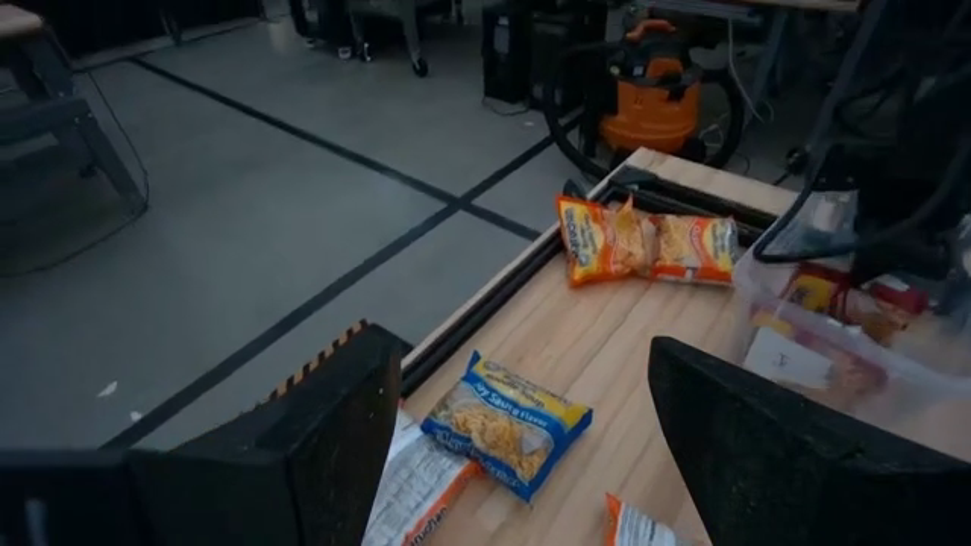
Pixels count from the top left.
1. the blue packet how wide
11.9 cm.
2. How far off is the blue packet from whoever took this picture?
44.4 cm.
